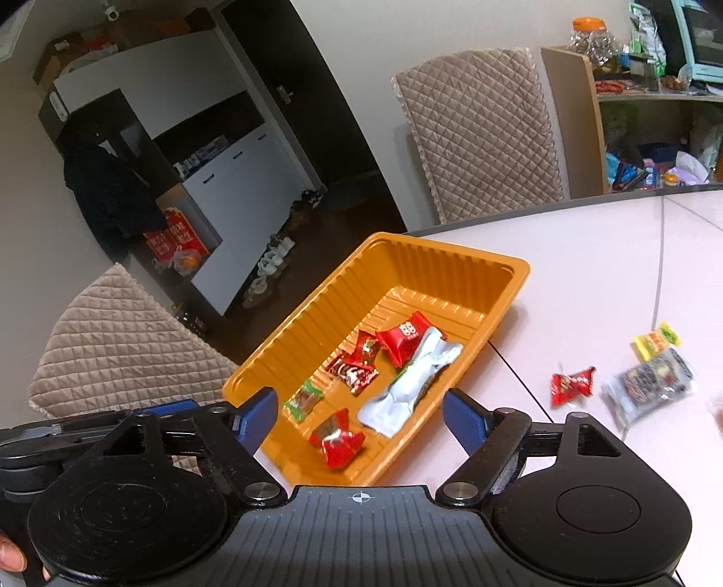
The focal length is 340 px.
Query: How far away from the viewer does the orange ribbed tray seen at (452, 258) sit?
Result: Looks like 13.3 inches.
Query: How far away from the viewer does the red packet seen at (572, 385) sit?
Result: Looks like 9.2 inches.
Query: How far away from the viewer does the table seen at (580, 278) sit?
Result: Looks like 12.6 inches.
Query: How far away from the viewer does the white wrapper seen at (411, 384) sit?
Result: Looks like 11.8 inches.
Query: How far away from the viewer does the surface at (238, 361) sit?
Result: Looks like 70.6 inches.
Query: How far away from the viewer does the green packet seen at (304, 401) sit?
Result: Looks like 14.0 inches.
